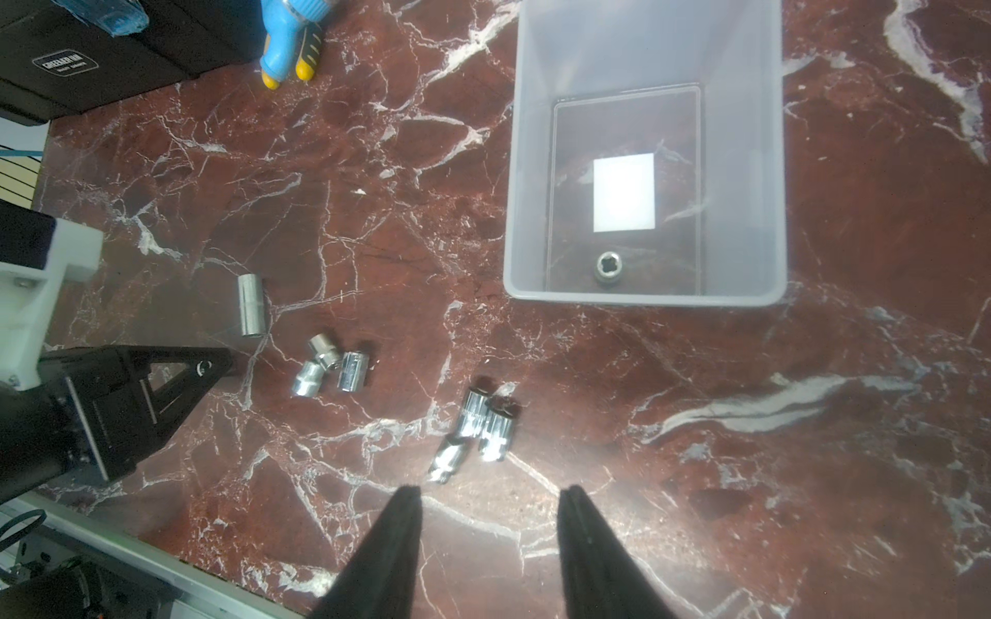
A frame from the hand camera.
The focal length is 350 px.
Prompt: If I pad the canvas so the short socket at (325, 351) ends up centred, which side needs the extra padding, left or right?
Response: left

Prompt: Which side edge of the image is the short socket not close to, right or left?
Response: right

